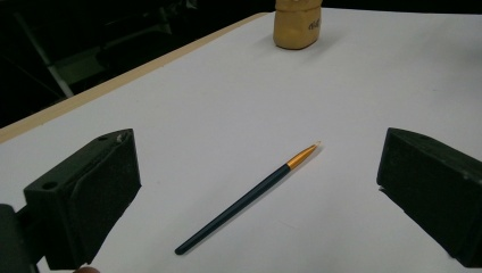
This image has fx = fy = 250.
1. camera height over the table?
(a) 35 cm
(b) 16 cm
(b) 16 cm
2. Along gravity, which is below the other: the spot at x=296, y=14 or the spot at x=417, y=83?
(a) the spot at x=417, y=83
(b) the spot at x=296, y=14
(a) the spot at x=417, y=83
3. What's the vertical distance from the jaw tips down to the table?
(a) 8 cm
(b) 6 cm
(a) 8 cm
